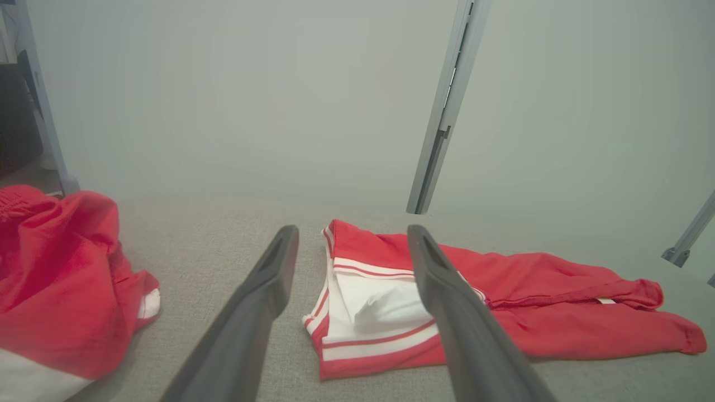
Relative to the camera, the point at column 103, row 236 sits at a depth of 8.4 inches.
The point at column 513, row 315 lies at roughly 10.5 inches from the camera.
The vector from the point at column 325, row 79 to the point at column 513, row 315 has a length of 23.9 inches.
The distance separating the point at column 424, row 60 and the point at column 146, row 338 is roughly 27.9 inches.
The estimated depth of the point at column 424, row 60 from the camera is 25.1 inches.
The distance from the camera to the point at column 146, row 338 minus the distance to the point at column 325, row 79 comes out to -17.1 inches.
